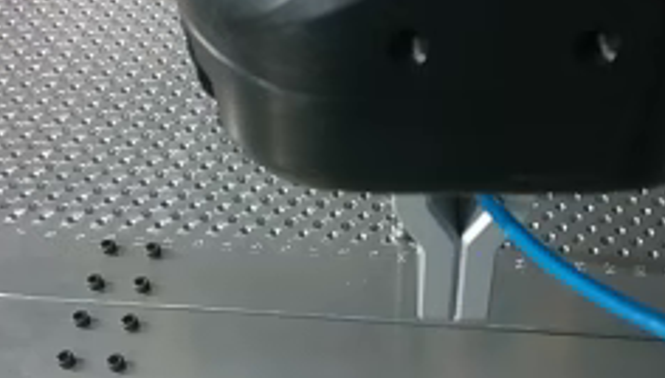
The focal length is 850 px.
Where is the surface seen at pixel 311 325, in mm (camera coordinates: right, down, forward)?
(-13, 86, 537)

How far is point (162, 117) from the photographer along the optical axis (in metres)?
0.68

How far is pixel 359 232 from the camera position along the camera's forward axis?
59.2cm

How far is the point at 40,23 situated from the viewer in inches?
30.43

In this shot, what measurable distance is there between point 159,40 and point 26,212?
0.21 m

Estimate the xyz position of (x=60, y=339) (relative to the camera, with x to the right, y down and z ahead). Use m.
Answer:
(-0.167, 0.093, 0.536)

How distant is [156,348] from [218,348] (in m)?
0.04

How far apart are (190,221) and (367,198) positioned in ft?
0.41

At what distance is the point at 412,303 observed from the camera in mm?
547

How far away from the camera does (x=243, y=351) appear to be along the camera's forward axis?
0.53m

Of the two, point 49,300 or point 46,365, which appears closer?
point 46,365

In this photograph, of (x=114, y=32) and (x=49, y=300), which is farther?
(x=114, y=32)

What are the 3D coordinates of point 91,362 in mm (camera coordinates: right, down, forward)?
(-146, 105, 524)

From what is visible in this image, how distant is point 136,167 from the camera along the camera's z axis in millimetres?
643

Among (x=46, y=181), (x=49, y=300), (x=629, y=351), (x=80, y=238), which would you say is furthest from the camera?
(x=46, y=181)

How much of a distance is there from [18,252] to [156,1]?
0.976 feet

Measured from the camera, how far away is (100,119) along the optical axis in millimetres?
683

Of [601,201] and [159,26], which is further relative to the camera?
[159,26]

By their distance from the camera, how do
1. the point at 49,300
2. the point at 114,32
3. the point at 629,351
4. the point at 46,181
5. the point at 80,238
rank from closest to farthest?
1. the point at 629,351
2. the point at 49,300
3. the point at 80,238
4. the point at 46,181
5. the point at 114,32

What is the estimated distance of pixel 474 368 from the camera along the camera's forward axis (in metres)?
0.51

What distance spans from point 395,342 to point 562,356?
0.10m

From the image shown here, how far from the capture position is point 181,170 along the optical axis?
64.0 centimetres
